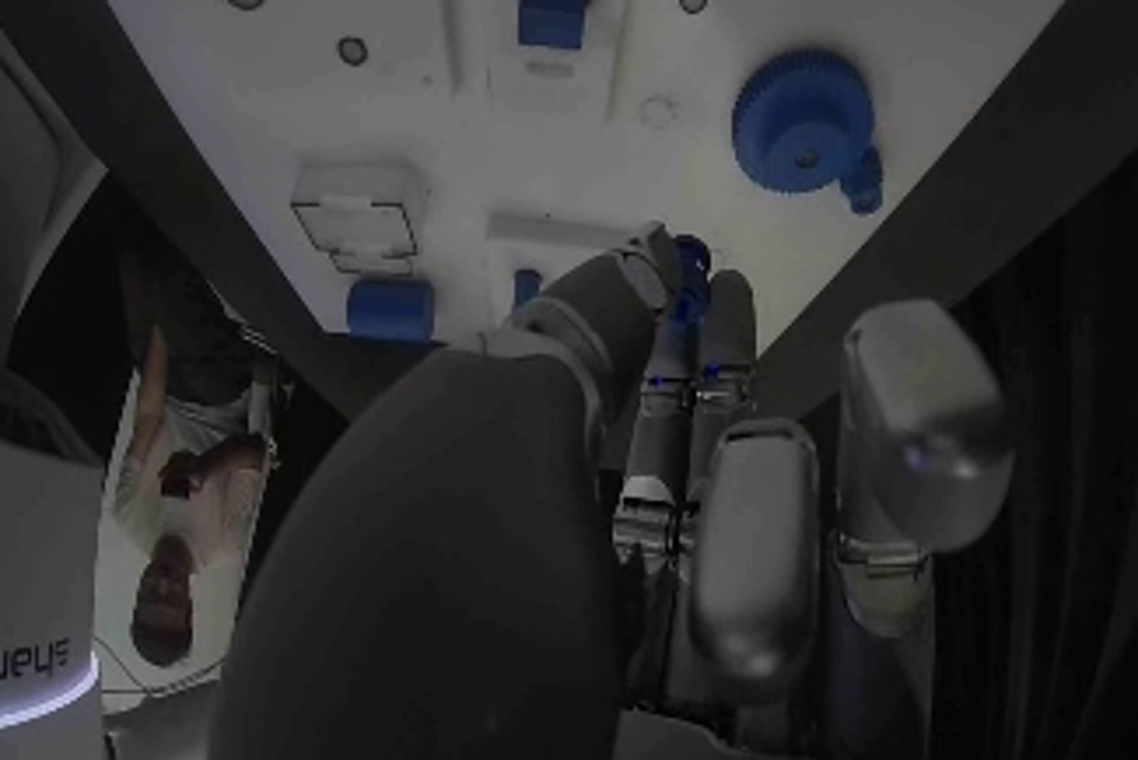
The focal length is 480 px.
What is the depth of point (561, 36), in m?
0.139
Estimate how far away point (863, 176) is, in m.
0.184
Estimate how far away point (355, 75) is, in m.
0.168
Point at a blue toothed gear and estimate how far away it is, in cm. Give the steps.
Position in the image: (807, 120)
Edges: (807, 50), (807, 190)
Size in the image = 190 - 50 = 140 px
Real size ~ 5.0 cm
Distance = focal length * real size / size in the image = 480 * 5.0 / 140 = 17.1 cm
